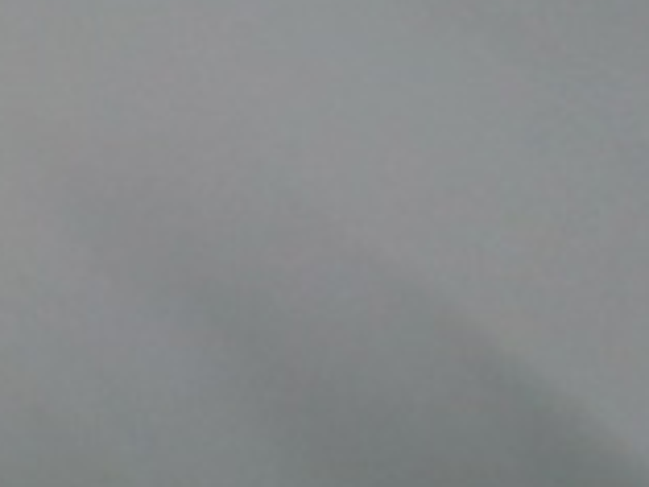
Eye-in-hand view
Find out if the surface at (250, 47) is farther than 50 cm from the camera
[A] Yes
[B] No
B
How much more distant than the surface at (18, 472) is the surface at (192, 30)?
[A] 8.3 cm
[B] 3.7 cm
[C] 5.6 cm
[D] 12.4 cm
A
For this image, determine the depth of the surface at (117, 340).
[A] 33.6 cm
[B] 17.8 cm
B
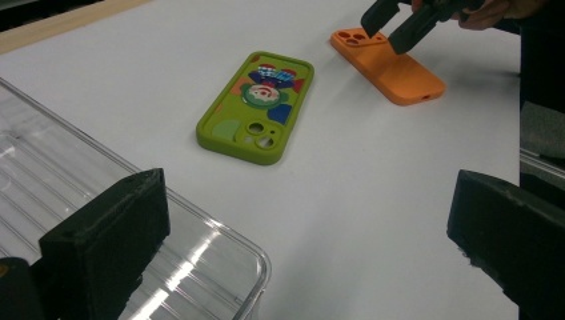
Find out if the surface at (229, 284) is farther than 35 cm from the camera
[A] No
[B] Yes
A
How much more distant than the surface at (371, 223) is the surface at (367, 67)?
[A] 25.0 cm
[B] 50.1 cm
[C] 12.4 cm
C
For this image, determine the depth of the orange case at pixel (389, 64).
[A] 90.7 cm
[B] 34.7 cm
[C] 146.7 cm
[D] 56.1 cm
B
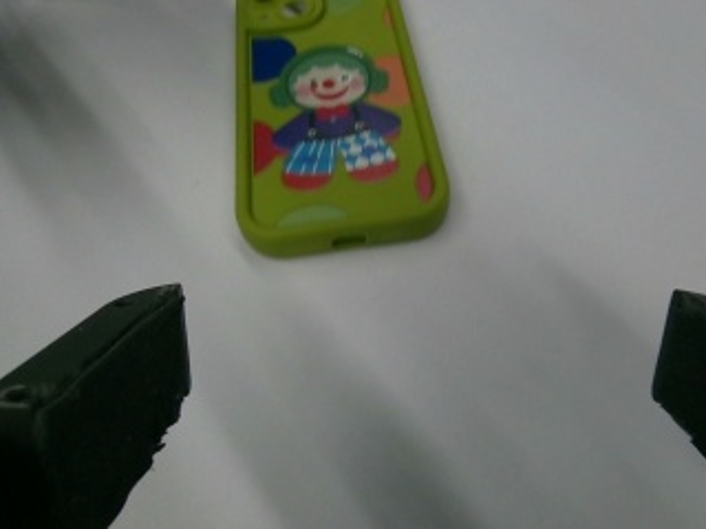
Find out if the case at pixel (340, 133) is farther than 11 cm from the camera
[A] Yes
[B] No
A
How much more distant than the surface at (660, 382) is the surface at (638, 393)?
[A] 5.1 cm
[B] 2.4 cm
A
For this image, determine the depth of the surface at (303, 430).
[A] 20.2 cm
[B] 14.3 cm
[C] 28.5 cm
B
